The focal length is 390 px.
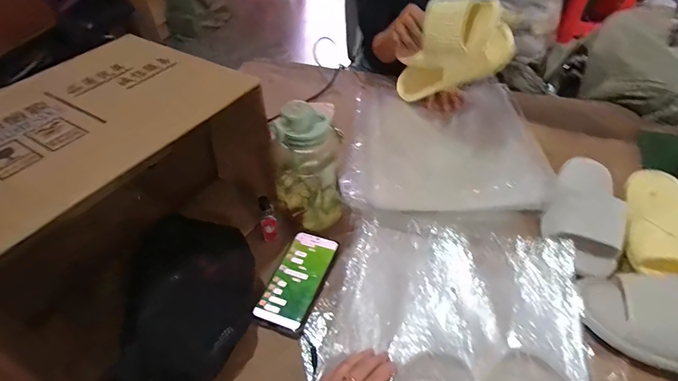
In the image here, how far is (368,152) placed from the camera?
0.79 meters

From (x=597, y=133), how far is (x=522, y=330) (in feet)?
1.94

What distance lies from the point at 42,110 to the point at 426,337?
0.57 m

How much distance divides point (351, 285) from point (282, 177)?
0.688ft

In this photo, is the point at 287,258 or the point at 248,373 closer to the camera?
the point at 248,373

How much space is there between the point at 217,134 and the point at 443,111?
0.50 m

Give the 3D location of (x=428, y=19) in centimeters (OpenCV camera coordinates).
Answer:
(15.6, -29.8, 67.4)

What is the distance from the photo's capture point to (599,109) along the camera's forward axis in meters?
0.85

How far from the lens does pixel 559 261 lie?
551mm

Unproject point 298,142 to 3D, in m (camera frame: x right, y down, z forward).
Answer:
(-0.054, -0.064, 0.525)

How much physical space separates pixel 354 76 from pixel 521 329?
691 mm

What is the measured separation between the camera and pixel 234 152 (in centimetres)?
70.6

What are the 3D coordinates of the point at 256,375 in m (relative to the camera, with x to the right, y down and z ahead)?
(-0.105, 0.237, 0.495)

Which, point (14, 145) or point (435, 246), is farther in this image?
point (435, 246)

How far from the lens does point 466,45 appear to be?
67.2 centimetres

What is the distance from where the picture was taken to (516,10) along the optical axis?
82.87 inches

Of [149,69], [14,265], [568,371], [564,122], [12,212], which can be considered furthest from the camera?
[564,122]

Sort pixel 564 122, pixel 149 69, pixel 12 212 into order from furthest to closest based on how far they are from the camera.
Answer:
pixel 564 122 > pixel 149 69 > pixel 12 212

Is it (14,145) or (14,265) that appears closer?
(14,145)

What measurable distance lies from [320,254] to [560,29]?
236.2cm

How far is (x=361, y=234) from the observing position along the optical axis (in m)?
0.59

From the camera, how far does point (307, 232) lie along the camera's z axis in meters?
0.63

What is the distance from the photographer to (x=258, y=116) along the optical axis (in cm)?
64.0
